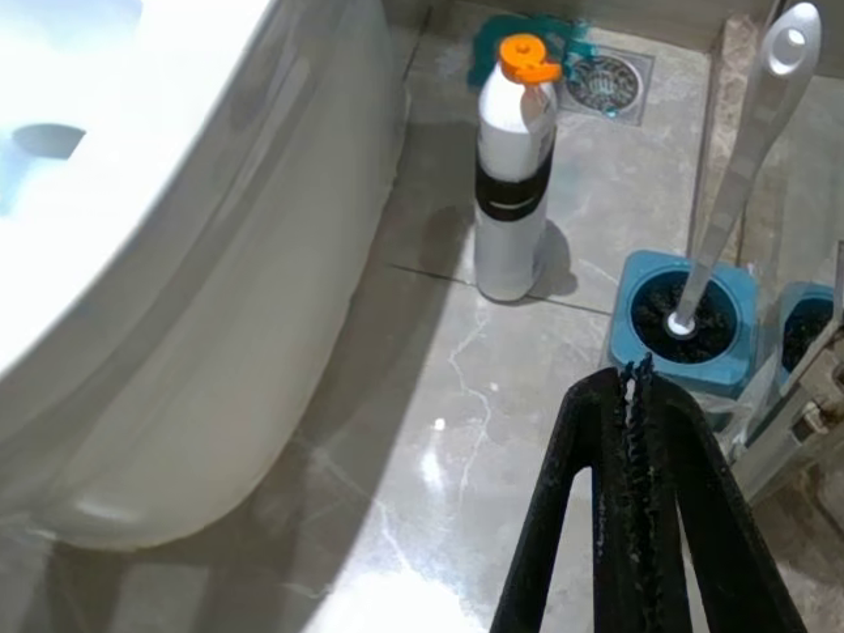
I'm wondering whether the bottle @ (518, 96) is less wide than 100mm. Yes or no?
=> Yes.
